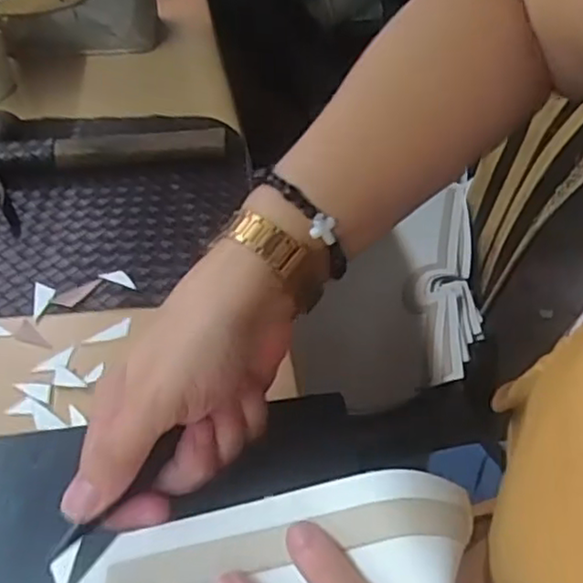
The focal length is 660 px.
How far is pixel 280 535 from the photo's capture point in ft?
0.90

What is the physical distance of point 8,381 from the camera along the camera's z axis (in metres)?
0.39

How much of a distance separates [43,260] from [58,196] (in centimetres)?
7.0

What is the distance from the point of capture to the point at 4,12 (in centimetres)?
53.4

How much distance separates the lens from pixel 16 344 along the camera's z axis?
41.4 cm

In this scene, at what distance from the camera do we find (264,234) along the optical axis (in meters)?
0.29

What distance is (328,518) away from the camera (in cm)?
26.9

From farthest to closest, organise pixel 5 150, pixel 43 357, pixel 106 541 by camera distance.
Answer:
pixel 5 150 → pixel 43 357 → pixel 106 541

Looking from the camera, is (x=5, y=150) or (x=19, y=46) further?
(x=19, y=46)

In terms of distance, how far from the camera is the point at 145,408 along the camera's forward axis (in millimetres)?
267

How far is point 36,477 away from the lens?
0.32 metres

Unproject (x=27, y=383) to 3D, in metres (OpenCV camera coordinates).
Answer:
(-0.148, 0.051, 0.389)

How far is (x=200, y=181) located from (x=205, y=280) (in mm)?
255

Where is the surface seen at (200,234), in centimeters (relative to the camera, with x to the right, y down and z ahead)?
(-6.5, -4.2, 47.9)

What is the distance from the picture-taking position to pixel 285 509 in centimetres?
27.7

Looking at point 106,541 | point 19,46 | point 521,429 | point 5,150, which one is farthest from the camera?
point 19,46

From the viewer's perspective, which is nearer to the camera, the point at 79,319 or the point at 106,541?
the point at 106,541

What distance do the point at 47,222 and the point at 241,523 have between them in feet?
0.98

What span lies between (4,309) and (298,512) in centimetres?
25.4

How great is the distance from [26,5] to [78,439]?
14.74 inches

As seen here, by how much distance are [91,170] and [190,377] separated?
31.1 centimetres

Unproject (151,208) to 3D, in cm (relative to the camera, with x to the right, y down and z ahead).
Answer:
(-10.4, -6.3, 49.9)
